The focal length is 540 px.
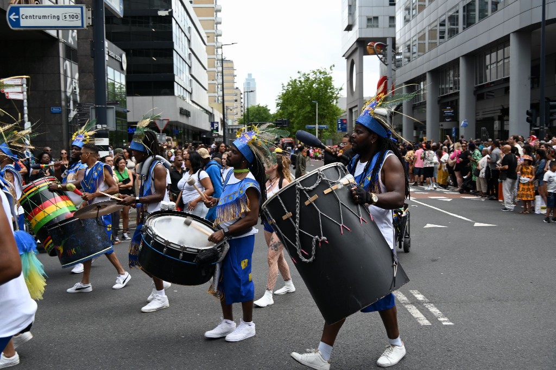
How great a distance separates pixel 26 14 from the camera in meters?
11.5

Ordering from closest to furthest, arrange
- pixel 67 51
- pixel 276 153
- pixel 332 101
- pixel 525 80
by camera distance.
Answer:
1. pixel 276 153
2. pixel 67 51
3. pixel 525 80
4. pixel 332 101

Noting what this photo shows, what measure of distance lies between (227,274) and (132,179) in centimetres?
767

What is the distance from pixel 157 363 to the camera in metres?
4.33

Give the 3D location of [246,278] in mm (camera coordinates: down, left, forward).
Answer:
(809, 270, 4695)

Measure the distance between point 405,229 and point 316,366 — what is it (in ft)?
16.3

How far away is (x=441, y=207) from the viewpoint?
1546 centimetres

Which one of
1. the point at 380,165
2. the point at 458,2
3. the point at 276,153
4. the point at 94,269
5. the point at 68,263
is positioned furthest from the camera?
the point at 458,2

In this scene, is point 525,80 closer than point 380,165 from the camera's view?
No

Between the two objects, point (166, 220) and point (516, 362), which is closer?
point (516, 362)

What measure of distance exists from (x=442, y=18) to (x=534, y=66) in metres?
7.37

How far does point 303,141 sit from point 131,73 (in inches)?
1830

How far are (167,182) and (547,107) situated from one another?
698 inches

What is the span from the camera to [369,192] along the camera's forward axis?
13.2 ft

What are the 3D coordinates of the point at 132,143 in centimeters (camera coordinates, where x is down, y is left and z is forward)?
(-47, 163, 608)

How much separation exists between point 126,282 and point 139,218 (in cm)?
116

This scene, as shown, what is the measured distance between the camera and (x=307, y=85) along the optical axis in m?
77.9

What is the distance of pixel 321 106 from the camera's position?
254 ft

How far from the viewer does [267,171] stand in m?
6.25

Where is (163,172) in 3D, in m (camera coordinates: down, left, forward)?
(-0.14, 1.24, 5.89)

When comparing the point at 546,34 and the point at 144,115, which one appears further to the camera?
the point at 546,34

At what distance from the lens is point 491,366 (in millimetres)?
4102

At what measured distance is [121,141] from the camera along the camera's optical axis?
32.2 m
